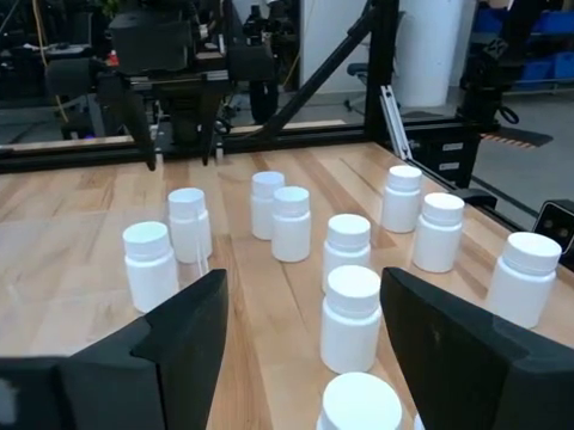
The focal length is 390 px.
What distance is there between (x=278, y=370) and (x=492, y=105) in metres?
0.77

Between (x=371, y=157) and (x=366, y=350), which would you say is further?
(x=371, y=157)

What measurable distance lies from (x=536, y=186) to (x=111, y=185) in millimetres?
2842

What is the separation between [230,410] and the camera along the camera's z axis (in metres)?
0.25

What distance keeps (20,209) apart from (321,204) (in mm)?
415

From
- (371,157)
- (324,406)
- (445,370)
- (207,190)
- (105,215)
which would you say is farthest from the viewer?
(371,157)

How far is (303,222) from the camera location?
1.263ft

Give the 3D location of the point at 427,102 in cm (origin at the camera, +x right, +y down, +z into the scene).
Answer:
(158.6, -127.9, 443.8)

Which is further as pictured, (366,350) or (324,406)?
(366,350)

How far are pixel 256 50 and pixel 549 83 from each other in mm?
5486

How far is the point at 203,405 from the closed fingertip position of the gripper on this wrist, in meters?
0.04

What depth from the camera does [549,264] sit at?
288 millimetres

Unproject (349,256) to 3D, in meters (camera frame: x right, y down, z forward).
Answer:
(0.052, 0.034, 0.324)

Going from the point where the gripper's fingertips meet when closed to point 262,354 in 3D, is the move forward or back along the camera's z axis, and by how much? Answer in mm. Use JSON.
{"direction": "forward", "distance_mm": 182}

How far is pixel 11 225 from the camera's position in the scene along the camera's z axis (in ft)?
1.57

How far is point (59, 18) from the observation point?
10.530ft

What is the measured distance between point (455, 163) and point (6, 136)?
379.0 cm

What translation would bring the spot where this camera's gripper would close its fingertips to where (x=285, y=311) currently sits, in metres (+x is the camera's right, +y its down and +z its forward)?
(-0.008, 0.063, 0.225)

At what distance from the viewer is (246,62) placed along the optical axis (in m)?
0.33

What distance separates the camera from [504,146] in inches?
135.91

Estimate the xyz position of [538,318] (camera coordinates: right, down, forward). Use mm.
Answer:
(202, 83, 316)

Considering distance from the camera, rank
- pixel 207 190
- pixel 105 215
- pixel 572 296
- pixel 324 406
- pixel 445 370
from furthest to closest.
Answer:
pixel 207 190 > pixel 105 215 > pixel 572 296 > pixel 324 406 > pixel 445 370

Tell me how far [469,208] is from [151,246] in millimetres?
407

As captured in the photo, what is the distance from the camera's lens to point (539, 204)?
2.40m

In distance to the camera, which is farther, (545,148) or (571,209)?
(545,148)

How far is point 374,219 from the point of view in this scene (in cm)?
48.8

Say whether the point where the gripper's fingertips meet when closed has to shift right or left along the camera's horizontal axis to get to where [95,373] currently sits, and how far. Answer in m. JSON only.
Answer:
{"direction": "left", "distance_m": 0.028}
